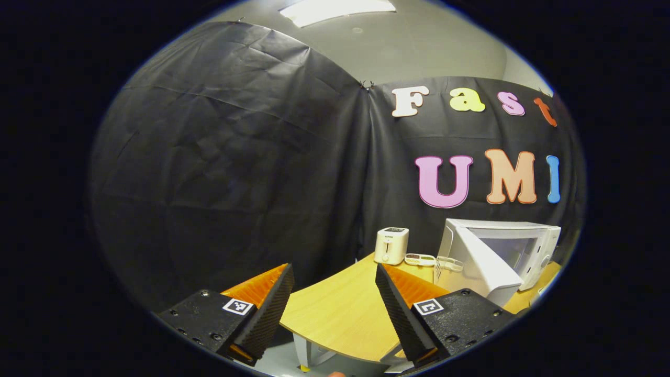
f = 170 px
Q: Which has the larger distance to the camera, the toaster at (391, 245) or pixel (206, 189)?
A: the toaster at (391, 245)
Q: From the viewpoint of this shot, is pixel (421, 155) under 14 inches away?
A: no
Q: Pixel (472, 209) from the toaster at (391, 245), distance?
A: approximately 18.2 inches
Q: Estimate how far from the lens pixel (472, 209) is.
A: approximately 23.6 inches
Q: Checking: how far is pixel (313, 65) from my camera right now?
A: approximately 25.5 inches
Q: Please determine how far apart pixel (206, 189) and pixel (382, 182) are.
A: approximately 33.8 inches
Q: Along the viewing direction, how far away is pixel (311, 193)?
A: approximately 25.7 inches
